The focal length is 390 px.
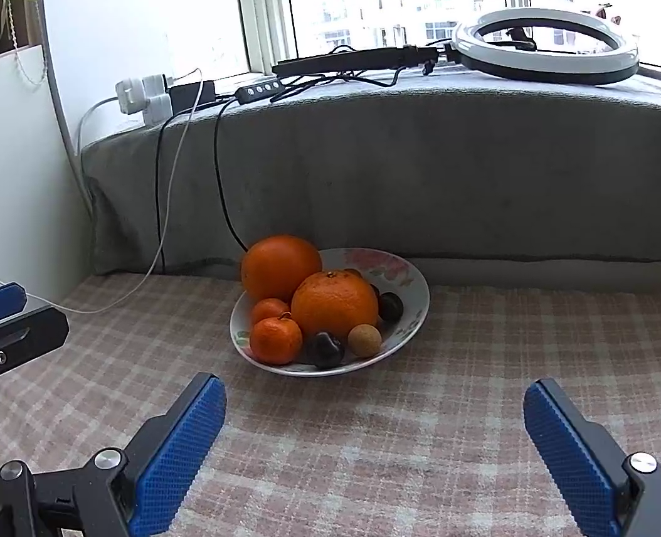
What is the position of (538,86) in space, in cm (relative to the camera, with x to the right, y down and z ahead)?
(18.6, -16.9, 28.8)

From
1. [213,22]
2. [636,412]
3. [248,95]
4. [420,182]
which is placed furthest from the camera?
[213,22]

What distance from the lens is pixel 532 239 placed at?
0.337 metres

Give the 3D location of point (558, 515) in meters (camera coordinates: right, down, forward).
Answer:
(0.129, 0.147, 0.163)

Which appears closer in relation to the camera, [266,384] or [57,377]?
[266,384]

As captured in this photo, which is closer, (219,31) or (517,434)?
(517,434)

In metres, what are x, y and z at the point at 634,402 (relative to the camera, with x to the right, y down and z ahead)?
(0.224, 0.101, 0.209)

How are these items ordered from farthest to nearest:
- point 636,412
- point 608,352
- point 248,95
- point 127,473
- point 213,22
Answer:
point 213,22 > point 248,95 > point 608,352 > point 636,412 > point 127,473

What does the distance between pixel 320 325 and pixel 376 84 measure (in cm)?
24.5

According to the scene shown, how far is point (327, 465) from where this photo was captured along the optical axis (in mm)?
236

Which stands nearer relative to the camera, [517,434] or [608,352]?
[517,434]

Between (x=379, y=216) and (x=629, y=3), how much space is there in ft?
3.411

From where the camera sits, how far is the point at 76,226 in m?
0.526

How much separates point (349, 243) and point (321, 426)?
205mm

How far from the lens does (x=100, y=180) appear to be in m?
0.490

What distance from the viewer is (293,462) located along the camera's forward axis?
24.2cm

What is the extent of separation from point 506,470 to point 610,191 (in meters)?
0.259

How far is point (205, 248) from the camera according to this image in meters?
0.486

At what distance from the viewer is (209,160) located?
0.410 m

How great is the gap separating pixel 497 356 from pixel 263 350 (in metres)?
0.185

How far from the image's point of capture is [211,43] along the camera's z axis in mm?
862

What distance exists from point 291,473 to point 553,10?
662mm

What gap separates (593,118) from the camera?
0.832 feet
